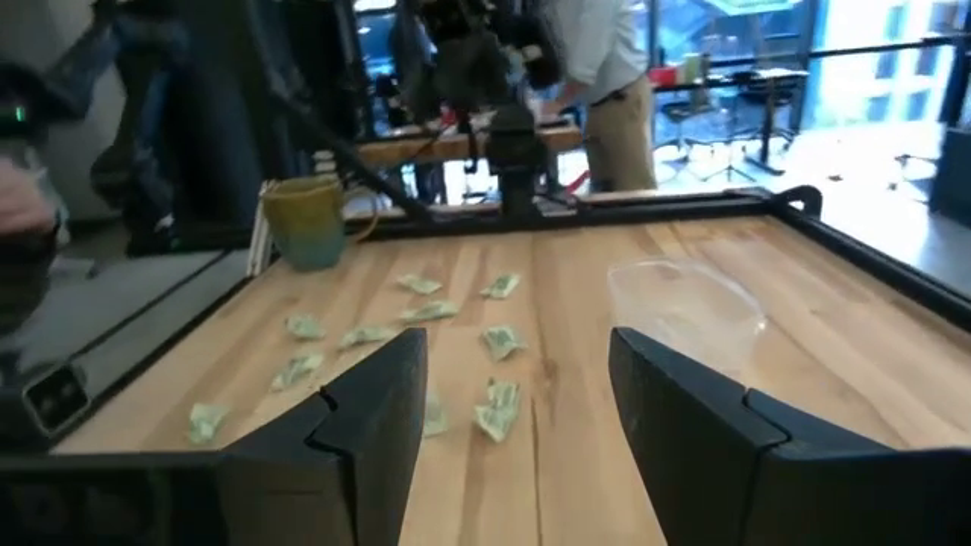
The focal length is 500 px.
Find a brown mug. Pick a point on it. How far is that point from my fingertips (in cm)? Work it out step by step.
Where the fingertips would meet: at (530, 353), depth ≈ 10.9 cm
Brown mug: at (305, 202), depth ≈ 61.8 cm
Forward = object depth - fingertip depth = 61.8 - 10.9 = 50.9 cm
Right of the fingertips ≈ -23.1 cm
Down from the fingertips ≈ -10.2 cm
Straight-line distance = √(forward² + right² + down²) = √(50.9² + (-23.1)² + (-10.2)²) = 56.8 cm
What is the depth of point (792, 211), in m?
0.674
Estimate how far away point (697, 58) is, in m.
3.848
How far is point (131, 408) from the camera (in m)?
0.406
